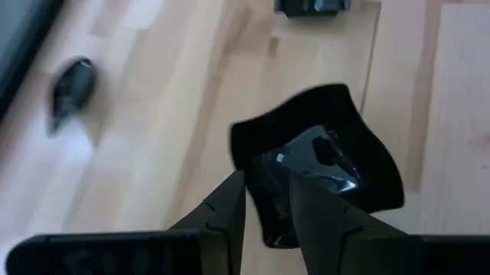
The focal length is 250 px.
Q: Which way is the dark wavy-edged mini plate at [321, 163] from the gripper, left or right?
A: right
Q: Project the fingertip-to-dark wavy-edged mini plate at [321, 163] vector onto the approach axis: how long is it?
A: 4.1 centimeters
